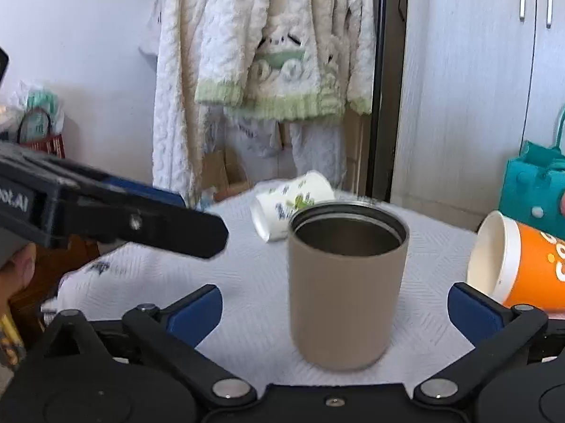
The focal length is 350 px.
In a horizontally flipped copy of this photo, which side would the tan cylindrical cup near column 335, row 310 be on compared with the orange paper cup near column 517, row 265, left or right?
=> Right
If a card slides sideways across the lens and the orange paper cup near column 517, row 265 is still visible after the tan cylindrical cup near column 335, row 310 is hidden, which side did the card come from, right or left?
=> Left
